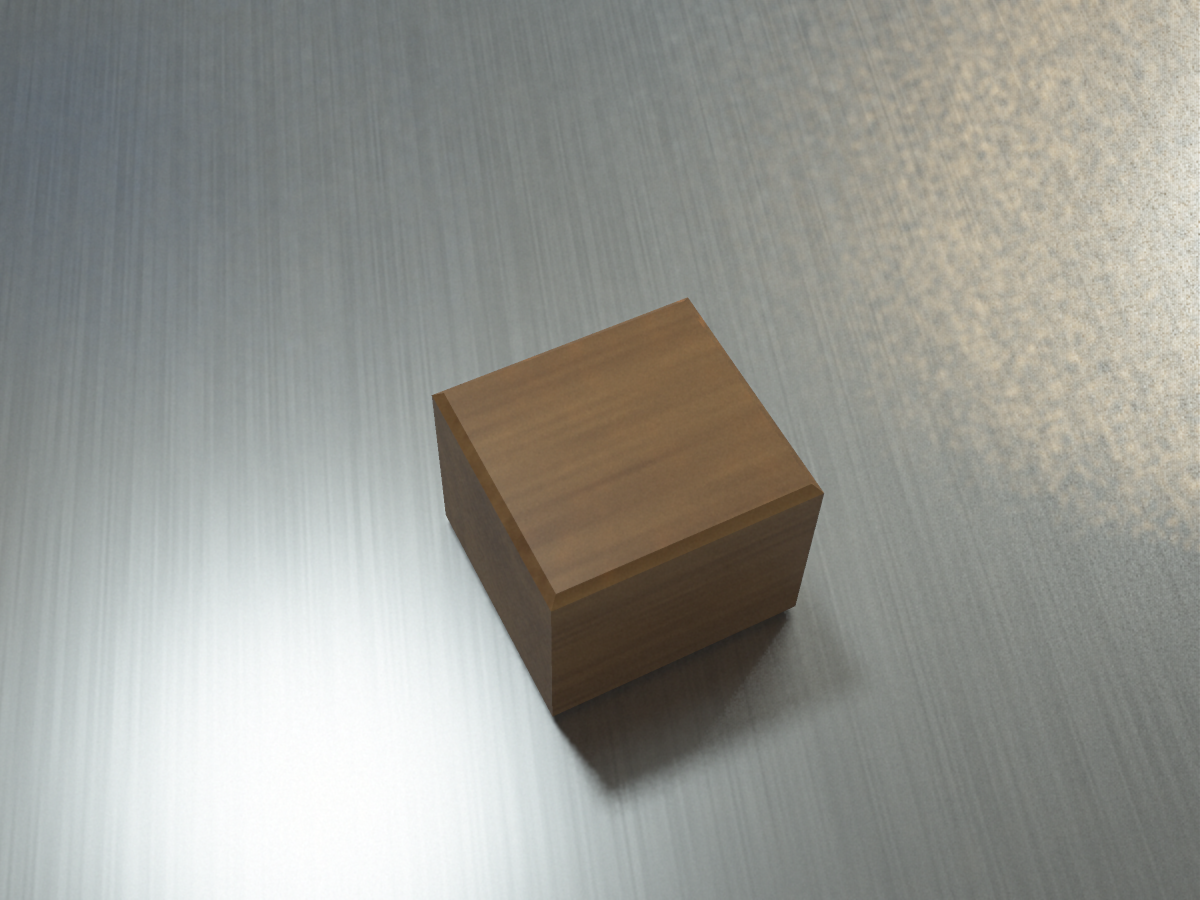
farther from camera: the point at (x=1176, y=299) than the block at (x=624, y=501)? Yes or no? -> yes
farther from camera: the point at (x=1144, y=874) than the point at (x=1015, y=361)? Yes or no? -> no
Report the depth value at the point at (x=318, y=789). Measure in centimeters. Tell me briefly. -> The point at (x=318, y=789) has a depth from the camera of 21.5 centimetres.
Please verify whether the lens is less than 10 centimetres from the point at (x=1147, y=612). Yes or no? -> no
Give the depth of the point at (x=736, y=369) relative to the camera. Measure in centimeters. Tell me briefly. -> Looking through the camera, the point at (x=736, y=369) is about 21.7 centimetres away.
